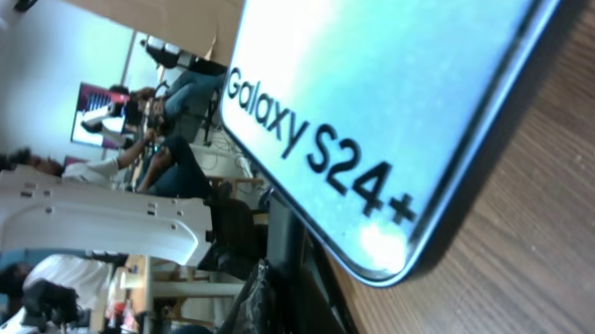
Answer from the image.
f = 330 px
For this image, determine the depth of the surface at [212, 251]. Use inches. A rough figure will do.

14 inches

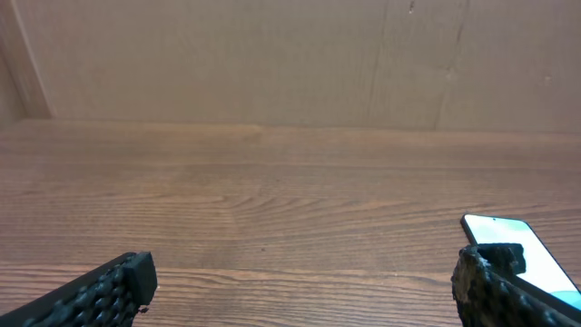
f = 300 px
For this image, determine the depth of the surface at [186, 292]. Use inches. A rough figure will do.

11 inches

